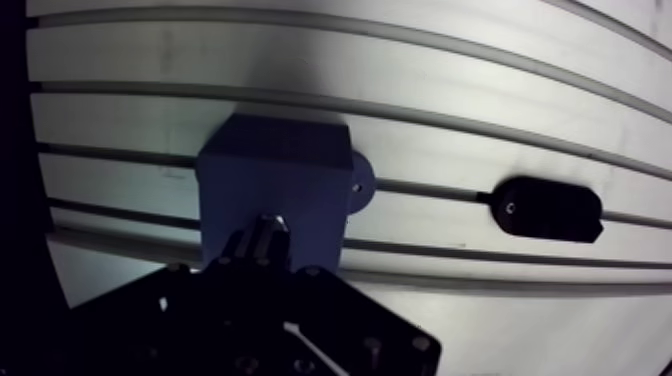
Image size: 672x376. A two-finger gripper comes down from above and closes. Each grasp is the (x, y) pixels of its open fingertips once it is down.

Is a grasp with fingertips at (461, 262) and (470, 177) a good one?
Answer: No

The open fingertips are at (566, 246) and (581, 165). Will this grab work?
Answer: Yes

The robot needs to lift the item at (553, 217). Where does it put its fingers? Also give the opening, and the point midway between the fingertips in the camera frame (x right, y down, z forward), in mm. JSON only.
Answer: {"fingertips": [[541, 248], [562, 165]], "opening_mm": 72, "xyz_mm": [166, 8, 255]}

